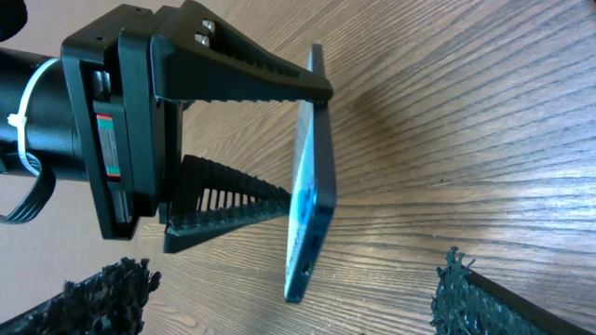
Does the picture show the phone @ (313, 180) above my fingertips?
yes

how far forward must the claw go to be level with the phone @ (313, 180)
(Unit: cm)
roughly 2.2 cm

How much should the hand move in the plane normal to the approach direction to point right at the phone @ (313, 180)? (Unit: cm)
0.6 cm right and 2.3 cm up

